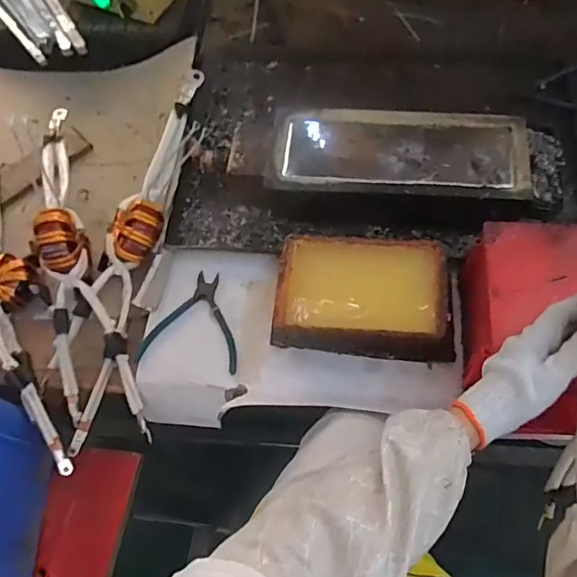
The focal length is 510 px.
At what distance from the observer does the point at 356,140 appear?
68.0cm

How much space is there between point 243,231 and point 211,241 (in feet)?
0.155

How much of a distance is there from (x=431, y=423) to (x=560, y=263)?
262 millimetres

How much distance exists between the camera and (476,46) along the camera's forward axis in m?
0.862

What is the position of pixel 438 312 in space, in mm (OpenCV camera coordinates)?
(177, 29, 573)

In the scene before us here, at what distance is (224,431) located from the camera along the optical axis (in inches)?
47.05

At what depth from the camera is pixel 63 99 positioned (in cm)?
93.3

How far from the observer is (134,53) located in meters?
0.938

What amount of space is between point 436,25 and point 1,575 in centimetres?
103.3

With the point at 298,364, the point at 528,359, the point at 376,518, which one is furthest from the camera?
the point at 298,364

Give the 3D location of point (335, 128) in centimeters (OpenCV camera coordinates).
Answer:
(6.8, -21.5, 69.3)

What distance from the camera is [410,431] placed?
15.64 inches

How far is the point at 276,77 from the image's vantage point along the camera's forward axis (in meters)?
0.881

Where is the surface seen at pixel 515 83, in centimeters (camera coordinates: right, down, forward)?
(37.2, -33.3, 79.7)

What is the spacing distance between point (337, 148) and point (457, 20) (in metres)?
0.451

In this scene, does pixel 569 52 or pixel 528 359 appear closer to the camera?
pixel 528 359

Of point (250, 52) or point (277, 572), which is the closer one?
point (277, 572)

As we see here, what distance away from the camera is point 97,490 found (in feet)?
2.212

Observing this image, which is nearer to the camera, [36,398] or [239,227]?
[36,398]

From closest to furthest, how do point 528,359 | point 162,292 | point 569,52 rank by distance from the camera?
point 528,359, point 162,292, point 569,52

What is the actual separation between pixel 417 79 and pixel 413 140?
0.226 meters

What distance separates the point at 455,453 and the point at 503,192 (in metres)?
0.373

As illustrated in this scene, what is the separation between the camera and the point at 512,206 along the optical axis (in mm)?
636
